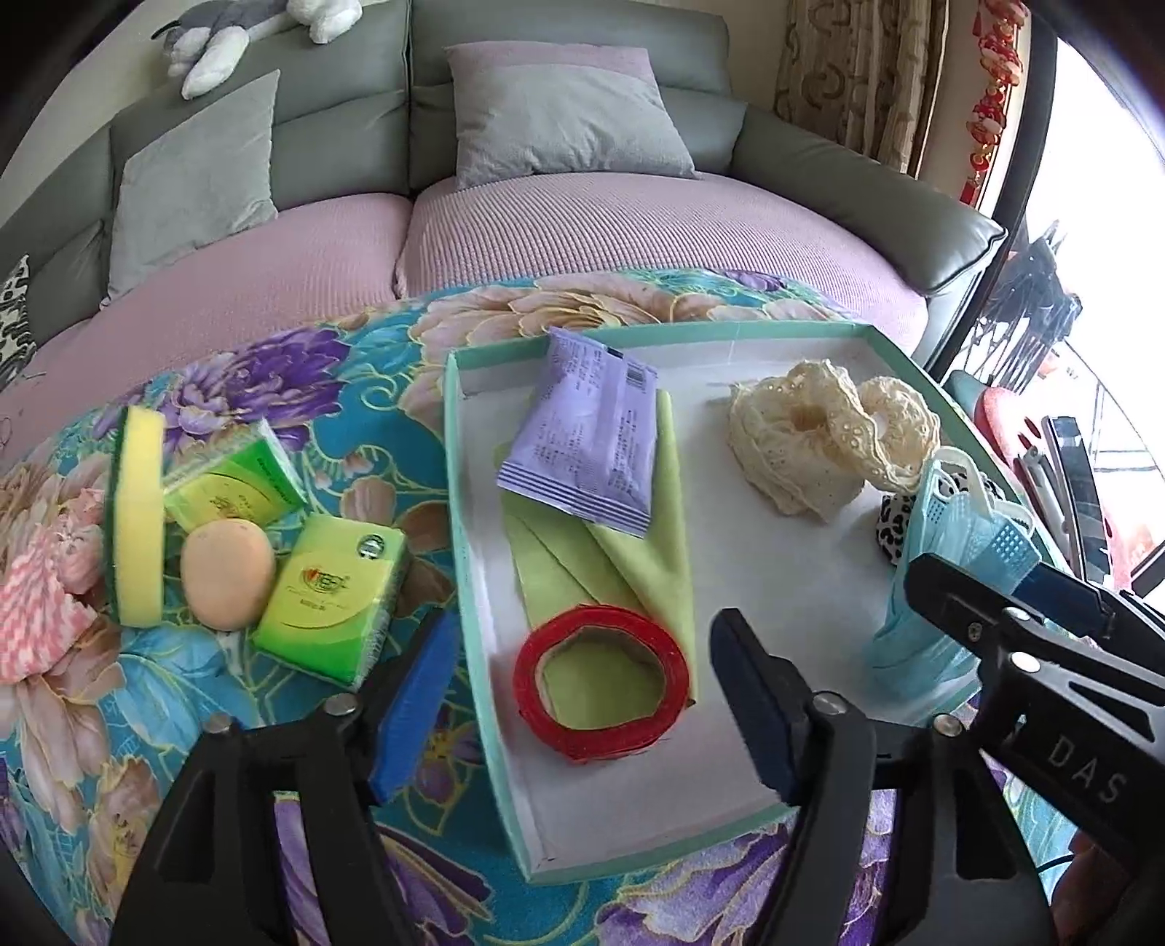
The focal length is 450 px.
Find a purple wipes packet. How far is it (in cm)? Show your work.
Location: (590, 444)
Opposite edges: (531, 408), (655, 453)
Span in the image = √((655 - 531)² + (453 - 408)²) = 132 px
Physical span ≈ 5.6 cm
Depth = focal length · physical span / span in the image = 450 · 5.6 / 132 = 19.1 cm
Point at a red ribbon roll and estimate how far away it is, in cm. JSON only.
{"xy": [601, 685], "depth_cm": 14.7}
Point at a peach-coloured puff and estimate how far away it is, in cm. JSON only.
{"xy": [228, 575], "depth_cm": 14.4}
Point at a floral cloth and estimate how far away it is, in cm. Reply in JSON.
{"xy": [328, 350], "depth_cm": 26.4}
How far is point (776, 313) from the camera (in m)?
0.317
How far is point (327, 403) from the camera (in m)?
0.231
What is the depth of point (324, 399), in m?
0.233
